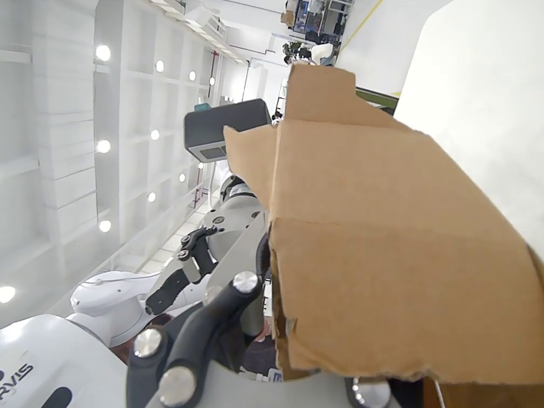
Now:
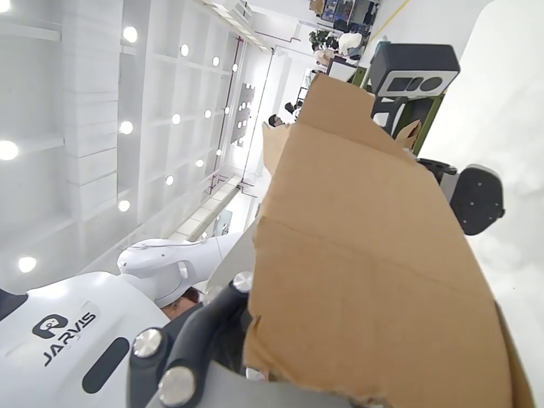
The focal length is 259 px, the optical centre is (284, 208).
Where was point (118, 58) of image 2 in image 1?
[92, 77]
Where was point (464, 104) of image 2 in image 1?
[416, 117]
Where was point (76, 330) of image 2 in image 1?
[12, 383]
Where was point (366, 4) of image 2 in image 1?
[335, 15]
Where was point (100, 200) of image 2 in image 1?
[80, 222]
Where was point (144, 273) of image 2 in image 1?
[98, 311]
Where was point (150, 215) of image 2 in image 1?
[133, 234]
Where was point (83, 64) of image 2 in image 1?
[55, 85]
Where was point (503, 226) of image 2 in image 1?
hidden
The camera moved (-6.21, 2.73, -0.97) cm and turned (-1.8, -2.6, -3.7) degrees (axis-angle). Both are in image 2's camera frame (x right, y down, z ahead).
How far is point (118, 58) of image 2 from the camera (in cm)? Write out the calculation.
Match in image 1: (92, 77)
Lens distortion: too large to triangulate
Estimated depth ≈ 400.2 cm
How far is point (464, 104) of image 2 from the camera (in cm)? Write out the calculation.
Match in image 1: (416, 117)
Lens distortion: too large to triangulate
Estimated depth ≈ 48.1 cm
